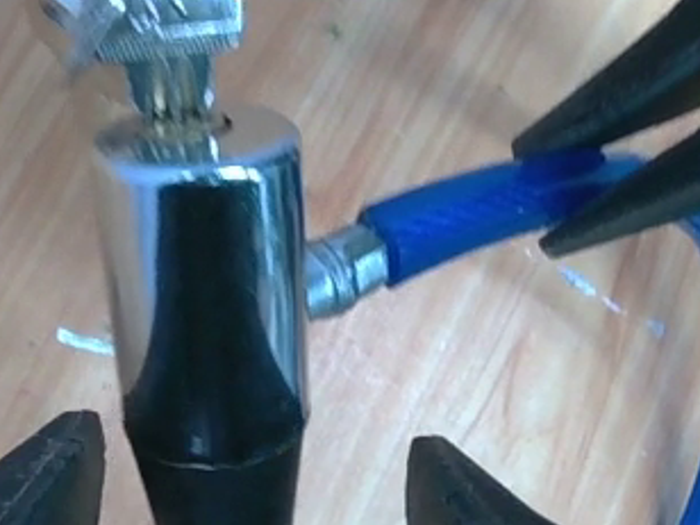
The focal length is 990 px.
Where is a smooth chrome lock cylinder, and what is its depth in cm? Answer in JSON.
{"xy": [201, 196], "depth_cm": 10.7}
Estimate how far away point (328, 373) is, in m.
0.27
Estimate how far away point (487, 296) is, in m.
0.29
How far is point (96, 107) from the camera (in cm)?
25.2
